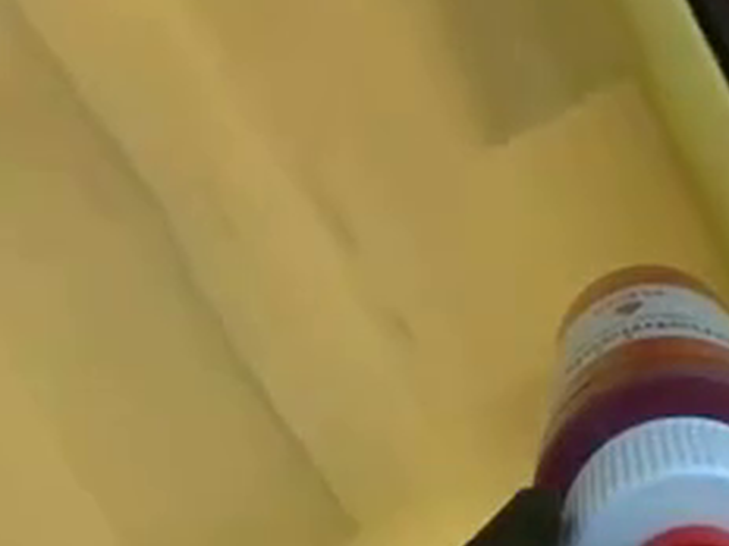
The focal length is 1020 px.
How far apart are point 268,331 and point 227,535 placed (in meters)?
0.056

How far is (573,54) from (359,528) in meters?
0.134

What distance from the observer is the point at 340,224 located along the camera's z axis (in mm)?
271

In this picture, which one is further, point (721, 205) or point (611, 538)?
point (721, 205)

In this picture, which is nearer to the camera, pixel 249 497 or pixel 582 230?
pixel 582 230

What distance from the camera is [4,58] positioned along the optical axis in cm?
29.0

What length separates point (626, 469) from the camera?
98mm

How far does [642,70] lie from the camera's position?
0.823ft

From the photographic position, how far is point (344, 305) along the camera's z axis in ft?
0.891

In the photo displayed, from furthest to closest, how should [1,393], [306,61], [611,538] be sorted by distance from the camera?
[1,393], [306,61], [611,538]

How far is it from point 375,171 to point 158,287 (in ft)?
0.210

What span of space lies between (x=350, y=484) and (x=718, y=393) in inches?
6.96

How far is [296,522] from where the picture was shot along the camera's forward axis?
277mm

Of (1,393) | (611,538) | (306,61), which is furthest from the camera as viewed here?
(1,393)

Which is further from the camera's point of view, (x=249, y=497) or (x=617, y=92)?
(x=249, y=497)

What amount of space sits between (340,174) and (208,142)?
0.034 meters

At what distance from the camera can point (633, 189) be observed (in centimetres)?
25.3

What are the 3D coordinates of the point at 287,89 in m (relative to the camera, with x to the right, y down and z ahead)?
(-0.017, -0.045, 0.273)

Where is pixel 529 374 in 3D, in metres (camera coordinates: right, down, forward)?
(0.042, 0.026, 0.261)

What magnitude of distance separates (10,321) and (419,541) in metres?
0.120

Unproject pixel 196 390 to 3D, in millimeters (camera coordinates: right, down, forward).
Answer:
(-42, 31, 282)

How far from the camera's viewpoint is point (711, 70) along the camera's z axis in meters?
0.218

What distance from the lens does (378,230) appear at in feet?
0.882
